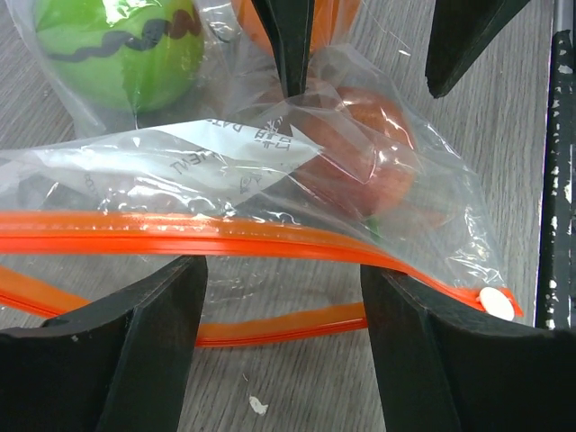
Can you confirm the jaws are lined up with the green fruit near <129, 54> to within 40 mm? no
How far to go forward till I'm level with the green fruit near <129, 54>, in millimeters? 85
